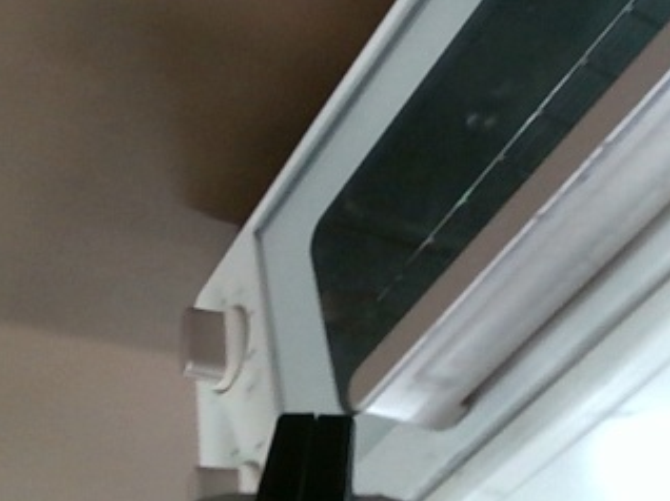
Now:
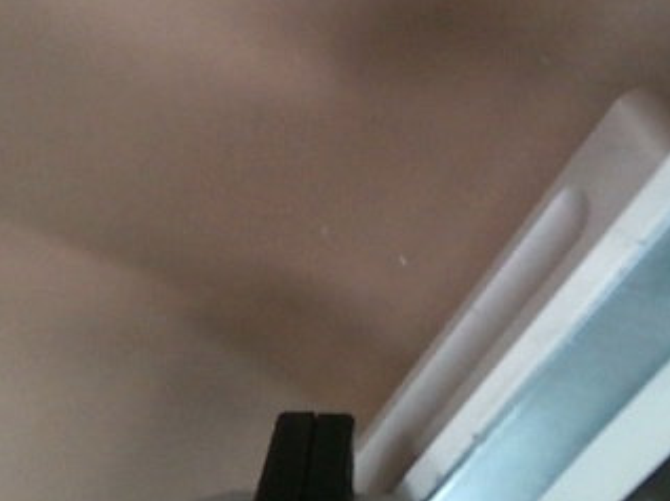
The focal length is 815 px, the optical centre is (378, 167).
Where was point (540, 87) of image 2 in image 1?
out of view
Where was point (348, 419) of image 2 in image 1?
on the gripper
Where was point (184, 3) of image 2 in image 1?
out of view
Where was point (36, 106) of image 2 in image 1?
out of view
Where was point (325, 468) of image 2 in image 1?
on the gripper
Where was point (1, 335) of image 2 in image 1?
out of view
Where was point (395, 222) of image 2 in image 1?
out of view
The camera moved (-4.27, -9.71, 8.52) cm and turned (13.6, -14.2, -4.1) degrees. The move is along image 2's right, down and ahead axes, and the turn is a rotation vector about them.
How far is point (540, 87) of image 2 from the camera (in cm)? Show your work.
Match in image 1: out of view, so can't triangulate
Depth by eye ≈ 18.6 cm
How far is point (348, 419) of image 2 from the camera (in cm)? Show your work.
Match in image 1: it moves with the camera, so can't triangulate
Depth by eye ≈ 14.5 cm
